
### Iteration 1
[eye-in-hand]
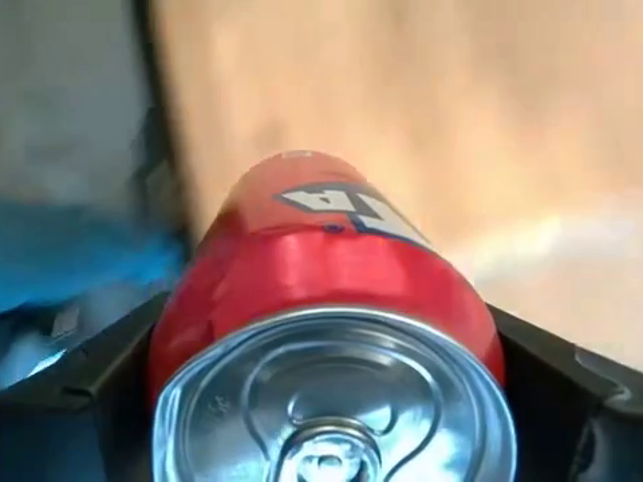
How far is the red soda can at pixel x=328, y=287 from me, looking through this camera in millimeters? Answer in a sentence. Along the camera's viewing axis, the red soda can at pixel x=328, y=287 is 75 millimetres out.
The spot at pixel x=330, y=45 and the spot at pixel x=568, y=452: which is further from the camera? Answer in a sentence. Of the two, the spot at pixel x=330, y=45 and the spot at pixel x=568, y=452, the farther is the spot at pixel x=330, y=45.
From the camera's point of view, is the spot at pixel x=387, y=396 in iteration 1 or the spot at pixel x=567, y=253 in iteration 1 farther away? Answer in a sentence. Of the spot at pixel x=567, y=253 in iteration 1 and the spot at pixel x=387, y=396 in iteration 1, the one sitting further away is the spot at pixel x=567, y=253 in iteration 1.

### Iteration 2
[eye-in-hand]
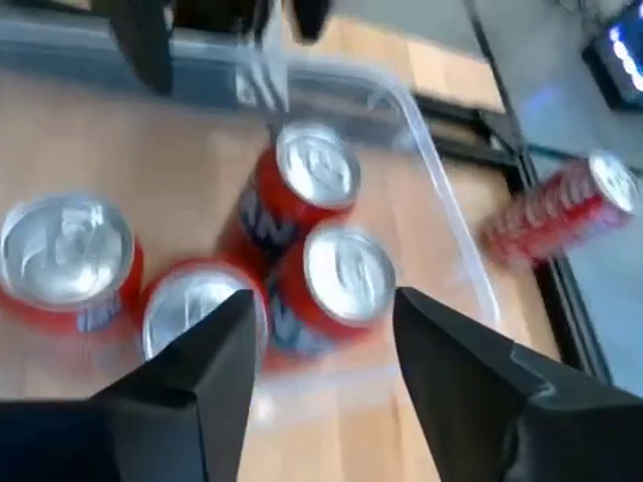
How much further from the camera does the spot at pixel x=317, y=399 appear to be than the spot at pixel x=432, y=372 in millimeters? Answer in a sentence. The distance from the camera to the spot at pixel x=317, y=399 exceeds that to the spot at pixel x=432, y=372 by 228 millimetres.
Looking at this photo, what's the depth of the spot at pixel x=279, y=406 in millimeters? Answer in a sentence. From where the picture was taken, the spot at pixel x=279, y=406 is about 302 millimetres away.
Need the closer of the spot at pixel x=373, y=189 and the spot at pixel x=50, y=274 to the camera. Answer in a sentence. Checking the spot at pixel x=373, y=189 against the spot at pixel x=50, y=274, the one with less depth is the spot at pixel x=50, y=274.
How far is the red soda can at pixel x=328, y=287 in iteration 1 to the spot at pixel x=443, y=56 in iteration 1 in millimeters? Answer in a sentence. The red soda can at pixel x=328, y=287 in iteration 1 and the spot at pixel x=443, y=56 in iteration 1 are 378 millimetres apart.

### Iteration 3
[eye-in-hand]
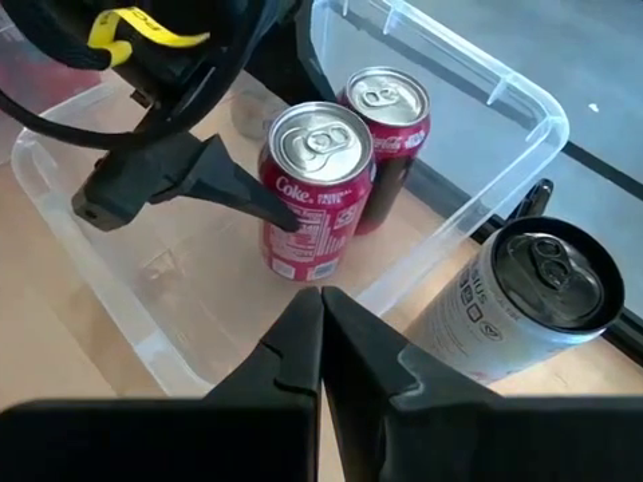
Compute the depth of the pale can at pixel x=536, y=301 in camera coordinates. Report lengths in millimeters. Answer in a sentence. The camera is separated from the pale can at pixel x=536, y=301 by 184 millimetres.
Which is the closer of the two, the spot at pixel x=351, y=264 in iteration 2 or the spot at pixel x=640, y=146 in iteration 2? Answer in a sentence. Of the spot at pixel x=351, y=264 in iteration 2 and the spot at pixel x=640, y=146 in iteration 2, nearest the camera position is the spot at pixel x=351, y=264 in iteration 2.
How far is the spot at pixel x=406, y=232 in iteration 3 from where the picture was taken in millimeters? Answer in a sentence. The range from the camera to the spot at pixel x=406, y=232 in iteration 3 is 384 millimetres.
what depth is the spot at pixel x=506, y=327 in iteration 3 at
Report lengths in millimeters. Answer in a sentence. The spot at pixel x=506, y=327 in iteration 3 has a depth from the camera of 193 millimetres.
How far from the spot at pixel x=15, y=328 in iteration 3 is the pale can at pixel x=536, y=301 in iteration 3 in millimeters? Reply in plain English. Straight-line distance, the pale can at pixel x=536, y=301 in iteration 3 to the spot at pixel x=15, y=328 in iteration 3: 339 millimetres.
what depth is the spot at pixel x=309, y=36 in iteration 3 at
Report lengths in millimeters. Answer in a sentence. The distance between the lens and the spot at pixel x=309, y=36 in iteration 3 is 237 millimetres.
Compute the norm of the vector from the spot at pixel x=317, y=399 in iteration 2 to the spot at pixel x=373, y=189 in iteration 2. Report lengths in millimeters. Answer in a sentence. The direct distance between the spot at pixel x=317, y=399 in iteration 2 and the spot at pixel x=373, y=189 in iteration 2 works out to 206 millimetres.
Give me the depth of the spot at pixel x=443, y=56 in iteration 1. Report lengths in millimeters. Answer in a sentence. In camera coordinates, the spot at pixel x=443, y=56 in iteration 1 has a depth of 395 millimetres.
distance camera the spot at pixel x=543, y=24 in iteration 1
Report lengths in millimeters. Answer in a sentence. The spot at pixel x=543, y=24 in iteration 1 has a depth from the camera of 392 millimetres.
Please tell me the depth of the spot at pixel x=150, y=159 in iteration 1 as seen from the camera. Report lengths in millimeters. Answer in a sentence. Seen from the camera, the spot at pixel x=150, y=159 in iteration 1 lies at a depth of 402 millimetres.
